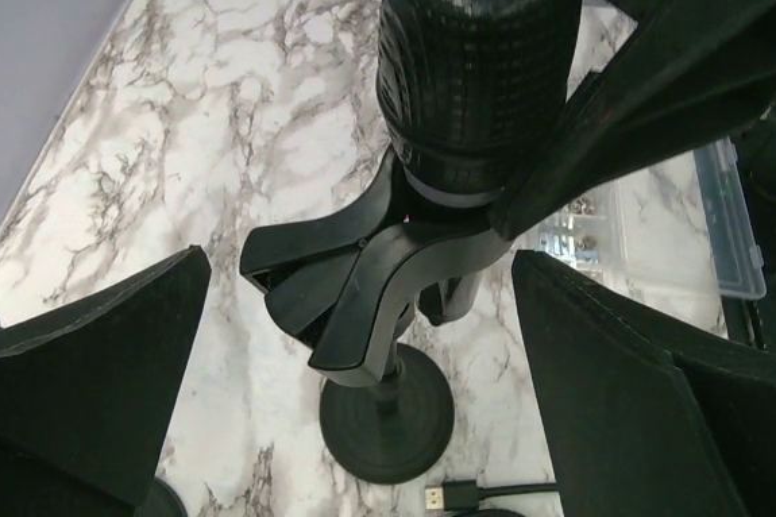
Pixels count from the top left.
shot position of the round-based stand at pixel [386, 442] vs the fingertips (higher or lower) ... Lower.
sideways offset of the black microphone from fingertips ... 23 millimetres right.
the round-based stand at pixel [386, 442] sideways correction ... 7 millimetres right.
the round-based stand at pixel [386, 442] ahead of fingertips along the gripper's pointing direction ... 37 millimetres.
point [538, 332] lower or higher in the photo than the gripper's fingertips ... Lower.
